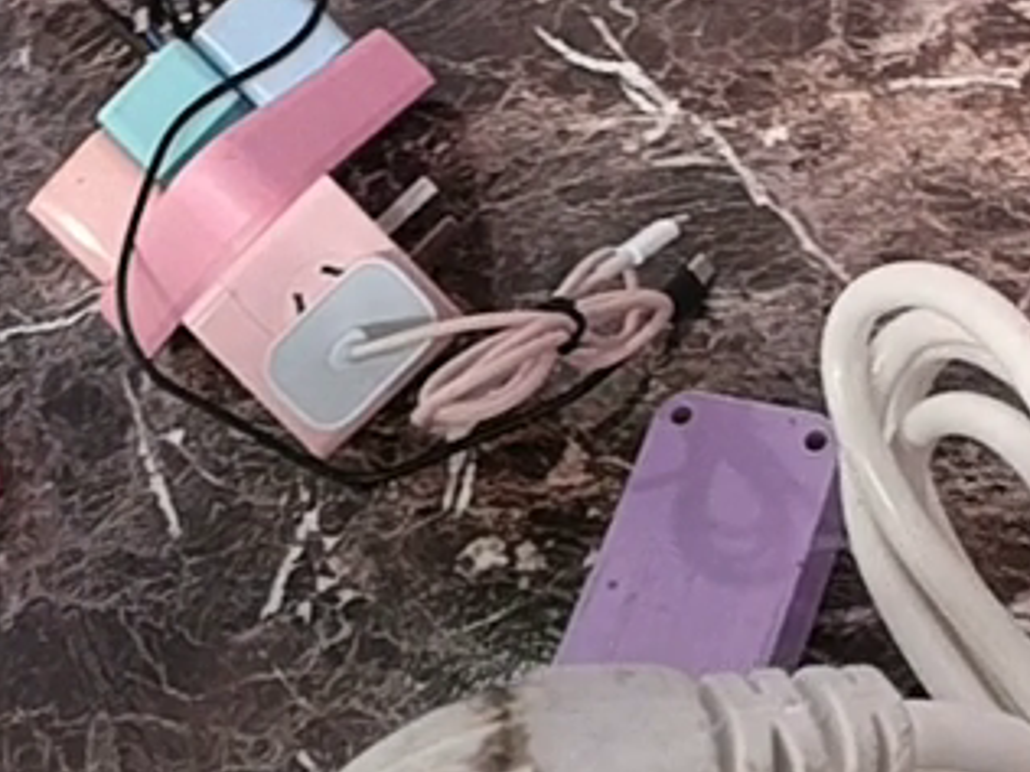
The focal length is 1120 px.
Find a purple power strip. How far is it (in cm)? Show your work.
Pixel: (721, 552)
Edge pixels: (616, 513), (821, 587)
Apparent size = sqrt((821 - 616)^2 + (587 - 513)^2) = 218 px
Actual size: about 5.3 cm
Depth = focal length * actual size / apparent size = 1120 * 5.3 / 218 = 27.2 cm
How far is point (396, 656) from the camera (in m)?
0.33
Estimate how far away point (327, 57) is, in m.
0.37
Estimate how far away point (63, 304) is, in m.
0.48
